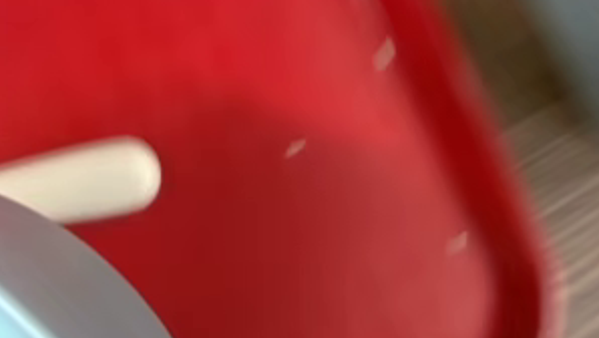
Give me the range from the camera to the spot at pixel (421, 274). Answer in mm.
The spot at pixel (421, 274) sits about 235 mm away.
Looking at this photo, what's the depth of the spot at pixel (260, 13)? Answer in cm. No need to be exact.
Around 22 cm.
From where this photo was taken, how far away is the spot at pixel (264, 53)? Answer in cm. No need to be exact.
The spot at pixel (264, 53) sits about 22 cm away.
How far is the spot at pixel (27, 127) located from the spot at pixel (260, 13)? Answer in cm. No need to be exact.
8 cm or so.
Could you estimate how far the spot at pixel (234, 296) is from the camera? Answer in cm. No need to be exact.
About 21 cm.
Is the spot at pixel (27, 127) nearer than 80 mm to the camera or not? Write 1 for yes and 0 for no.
0
